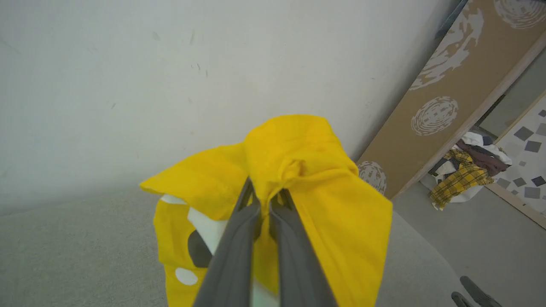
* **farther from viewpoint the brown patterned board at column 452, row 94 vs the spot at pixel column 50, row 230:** The brown patterned board at column 452, row 94
